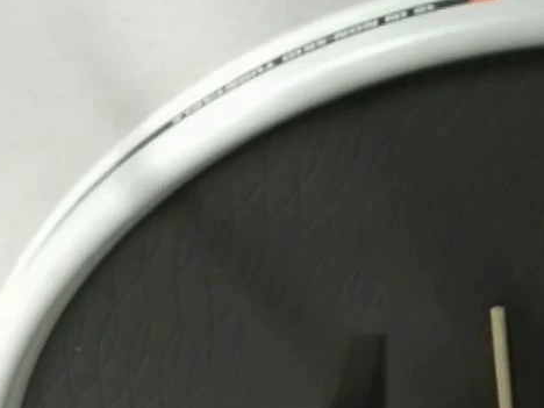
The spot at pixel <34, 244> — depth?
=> About 29.8 centimeters
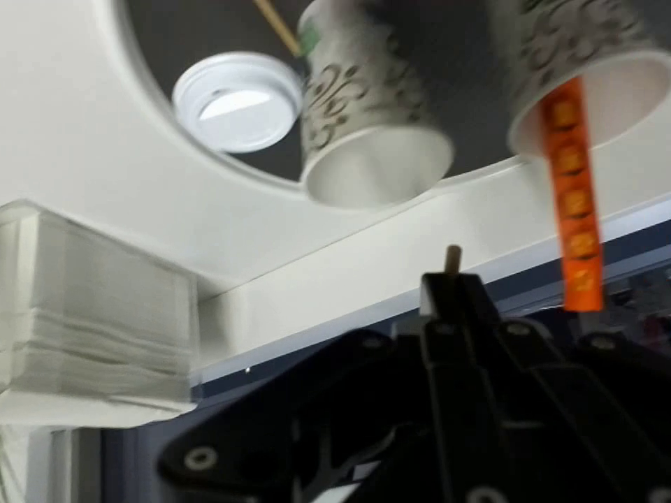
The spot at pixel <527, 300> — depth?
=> About 85.6 centimeters
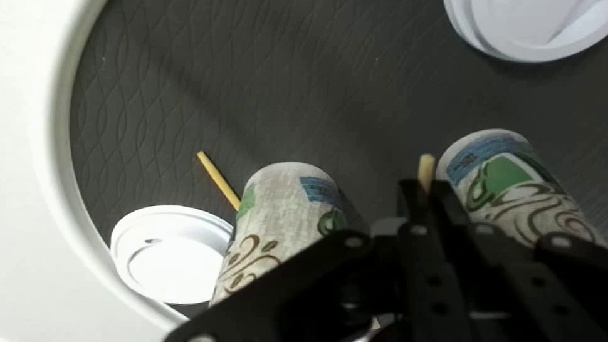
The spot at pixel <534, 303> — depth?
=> About 8.8 centimeters
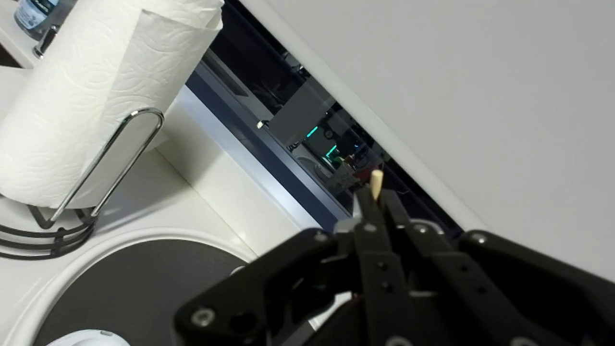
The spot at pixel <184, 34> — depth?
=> About 31.3 centimeters
